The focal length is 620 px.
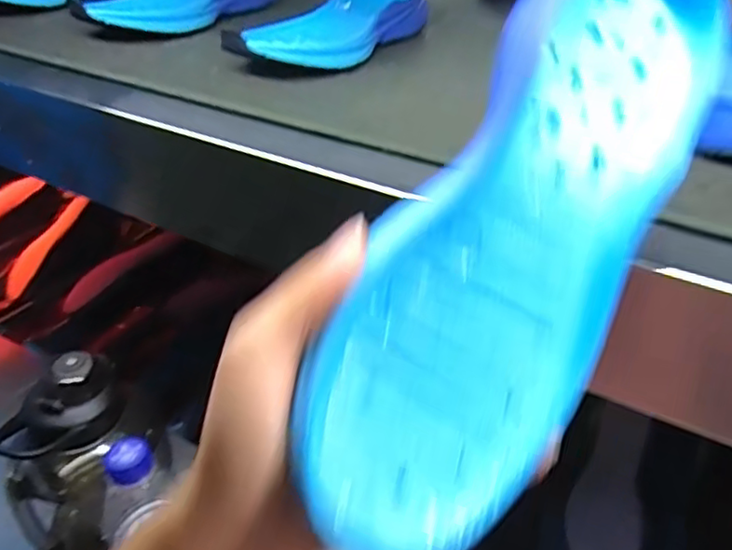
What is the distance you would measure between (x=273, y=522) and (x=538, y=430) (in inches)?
3.84

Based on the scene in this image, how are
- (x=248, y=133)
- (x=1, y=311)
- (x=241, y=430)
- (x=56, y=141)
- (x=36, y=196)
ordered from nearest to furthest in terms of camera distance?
(x=241, y=430), (x=248, y=133), (x=56, y=141), (x=1, y=311), (x=36, y=196)

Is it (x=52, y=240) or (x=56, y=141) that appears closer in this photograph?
(x=56, y=141)

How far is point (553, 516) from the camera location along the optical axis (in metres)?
0.69

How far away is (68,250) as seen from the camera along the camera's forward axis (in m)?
1.07

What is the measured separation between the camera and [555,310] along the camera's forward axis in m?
0.23

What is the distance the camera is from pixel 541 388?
9.01 inches

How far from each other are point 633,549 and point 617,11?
0.59m

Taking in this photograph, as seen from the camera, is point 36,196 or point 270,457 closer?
point 270,457

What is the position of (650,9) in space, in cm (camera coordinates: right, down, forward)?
(11.6, -10.8, 24.8)

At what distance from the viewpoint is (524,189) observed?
23.1 centimetres

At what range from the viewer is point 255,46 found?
504mm

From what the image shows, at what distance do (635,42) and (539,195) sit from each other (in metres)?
0.08

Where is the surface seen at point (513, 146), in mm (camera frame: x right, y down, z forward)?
(55, -48, 229)

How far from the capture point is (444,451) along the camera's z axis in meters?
0.22

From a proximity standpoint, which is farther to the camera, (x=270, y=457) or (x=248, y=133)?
(x=248, y=133)

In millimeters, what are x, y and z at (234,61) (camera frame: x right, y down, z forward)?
(-117, -191, 561)

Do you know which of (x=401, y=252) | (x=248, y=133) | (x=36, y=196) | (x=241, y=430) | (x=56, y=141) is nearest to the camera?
(x=241, y=430)

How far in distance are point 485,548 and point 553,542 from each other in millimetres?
79

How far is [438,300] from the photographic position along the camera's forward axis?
22.3cm

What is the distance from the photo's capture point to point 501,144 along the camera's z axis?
0.746 feet

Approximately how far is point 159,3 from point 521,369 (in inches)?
23.48

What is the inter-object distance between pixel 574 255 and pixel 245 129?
0.30 metres
